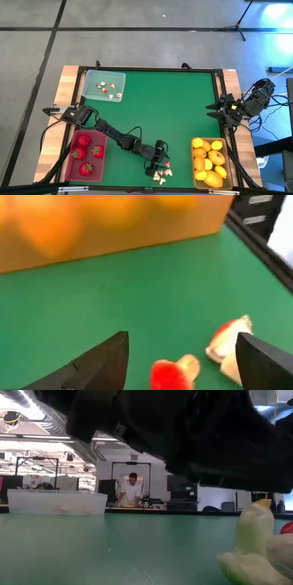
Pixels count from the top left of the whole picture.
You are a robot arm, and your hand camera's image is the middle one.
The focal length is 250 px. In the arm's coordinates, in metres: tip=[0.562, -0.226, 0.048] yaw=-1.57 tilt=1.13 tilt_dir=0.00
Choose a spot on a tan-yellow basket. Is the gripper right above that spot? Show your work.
Tan-yellow basket: at (90, 228)
Where the gripper would land: (181, 376)
Error right in the image ≈ -0.070 m
Error up in the image ≈ 0.125 m
Image right, in the arm's axes = (cos(yaw), sin(yaw)) = (cos(-1.57), sin(-1.57)) = (0.001, -1.000)
Image up, in the arm's axes = (-sin(yaw), cos(yaw)) = (1.000, 0.001)
Move = error right × image right + error up × image up = -0.070 × (0.001, -1.000) + 0.125 × (1.000, 0.001) = (0.125, 0.070) m
Goal = tip + move = (0.562, -0.226) + (0.125, 0.070) = (0.687, -0.156) m
Length of the move = √(0.125² + 0.070²) = 0.143 m
Lined up (within 0.02 m)? 0.143 ≥ 0.02, so no
